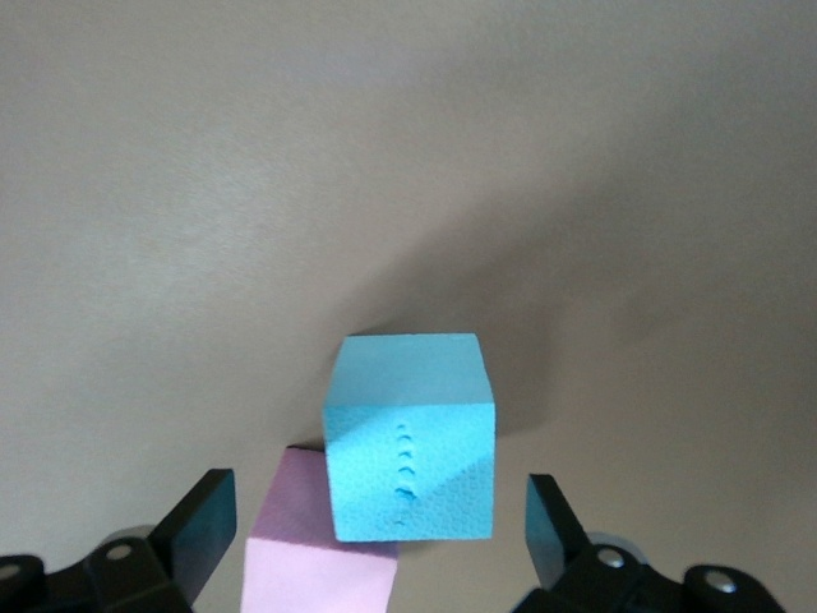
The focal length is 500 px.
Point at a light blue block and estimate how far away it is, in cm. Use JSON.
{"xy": [410, 415], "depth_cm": 16.7}
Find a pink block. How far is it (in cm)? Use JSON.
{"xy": [299, 568], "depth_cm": 19.3}
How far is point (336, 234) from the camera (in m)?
0.209
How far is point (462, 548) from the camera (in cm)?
26.4
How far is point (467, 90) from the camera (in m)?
0.190
